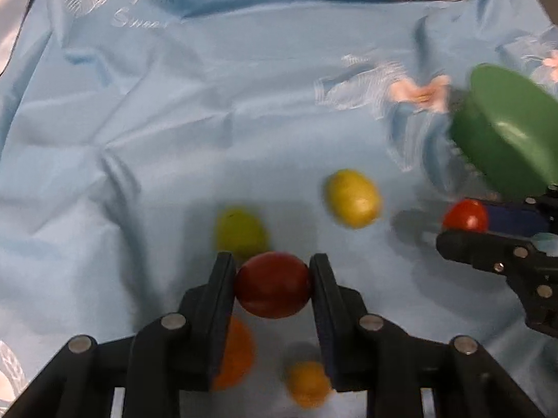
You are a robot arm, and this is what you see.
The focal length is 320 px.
Q: the green bowl or the yellow fruit at pixel (353, 196) nearer to camera
A: yellow fruit
Q: the red tomato at pixel (273, 282) or the blue flowered cloth nearer to camera
A: red tomato
Q: Width of the yellow fruit at pixel (353, 196) please. [mm] Just the number.
A: 36
Q: Please compute the straight-line distance between the blue flowered cloth at pixel (133, 94) and the green bowl at pixel (513, 131). [mm] Just the number.
A: 437
